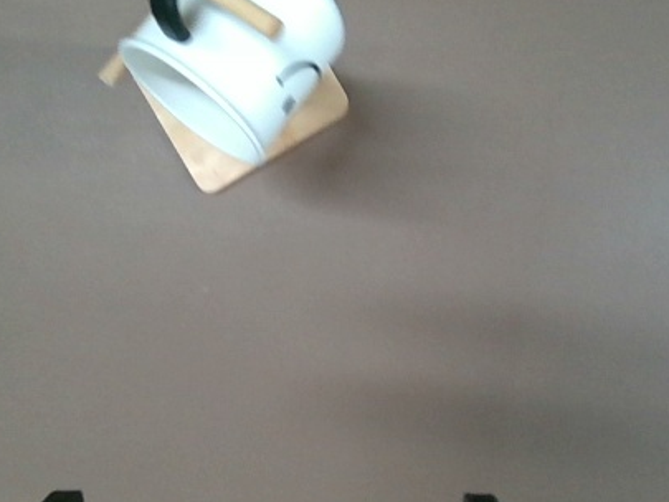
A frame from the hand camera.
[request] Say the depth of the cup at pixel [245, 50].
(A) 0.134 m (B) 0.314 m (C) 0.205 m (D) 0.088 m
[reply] B
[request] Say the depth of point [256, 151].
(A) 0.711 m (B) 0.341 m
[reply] B
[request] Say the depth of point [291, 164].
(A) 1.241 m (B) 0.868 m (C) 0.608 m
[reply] C
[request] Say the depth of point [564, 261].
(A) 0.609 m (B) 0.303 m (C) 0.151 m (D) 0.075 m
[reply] A
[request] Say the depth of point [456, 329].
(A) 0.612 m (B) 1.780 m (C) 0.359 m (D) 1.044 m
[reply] A
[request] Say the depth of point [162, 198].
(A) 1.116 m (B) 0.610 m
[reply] B
